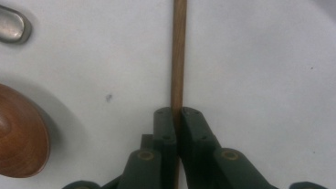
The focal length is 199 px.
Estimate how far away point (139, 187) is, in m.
0.054
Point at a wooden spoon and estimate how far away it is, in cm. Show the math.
Position in the image: (3, 131)
Opposite edges: (7, 86), (7, 175)
Span in the image = 175 − 86 = 89 px
Real span ≈ 4.4 cm
Distance from the camera = focal length × real span ÷ span in the image = 199 × 4.4 ÷ 89 = 9.8 cm
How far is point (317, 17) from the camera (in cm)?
10.3
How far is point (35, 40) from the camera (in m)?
0.108
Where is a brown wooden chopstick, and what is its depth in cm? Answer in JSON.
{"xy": [177, 55], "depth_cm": 10.4}
